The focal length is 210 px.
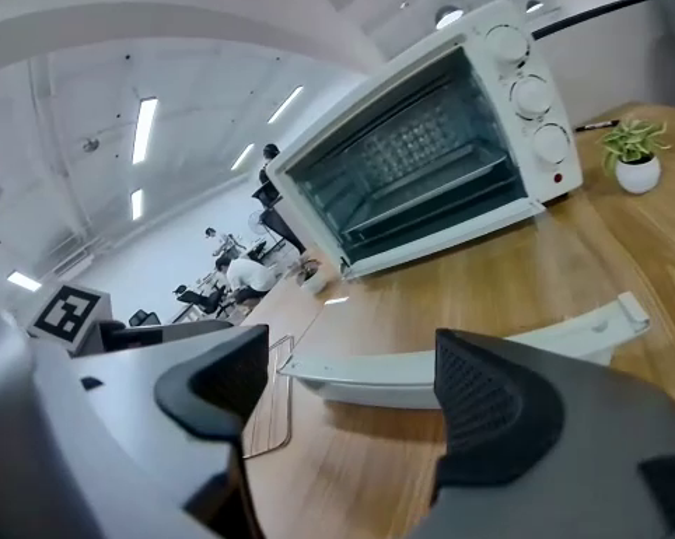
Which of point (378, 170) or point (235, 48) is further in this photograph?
point (235, 48)

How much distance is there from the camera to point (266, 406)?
0.931 feet

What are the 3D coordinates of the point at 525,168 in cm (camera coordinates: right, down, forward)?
(23.2, -11.4, 18.2)

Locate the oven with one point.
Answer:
(416, 181)

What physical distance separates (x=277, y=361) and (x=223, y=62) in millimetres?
4051

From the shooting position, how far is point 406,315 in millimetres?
263

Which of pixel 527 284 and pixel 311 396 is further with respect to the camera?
pixel 311 396

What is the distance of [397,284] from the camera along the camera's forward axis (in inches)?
12.73

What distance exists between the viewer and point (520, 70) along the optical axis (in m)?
0.113

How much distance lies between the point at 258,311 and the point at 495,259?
0.613m

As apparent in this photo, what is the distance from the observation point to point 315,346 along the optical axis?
0.333m

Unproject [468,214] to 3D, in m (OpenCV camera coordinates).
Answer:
(0.211, -0.082, 0.295)

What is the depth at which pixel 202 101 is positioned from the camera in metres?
2.606

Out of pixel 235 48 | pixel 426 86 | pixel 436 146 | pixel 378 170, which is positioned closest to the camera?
pixel 426 86

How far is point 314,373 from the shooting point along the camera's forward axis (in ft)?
0.693

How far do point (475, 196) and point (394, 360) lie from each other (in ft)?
0.926

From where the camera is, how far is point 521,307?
0.533ft

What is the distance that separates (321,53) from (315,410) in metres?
2.718

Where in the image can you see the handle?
(465, 360)
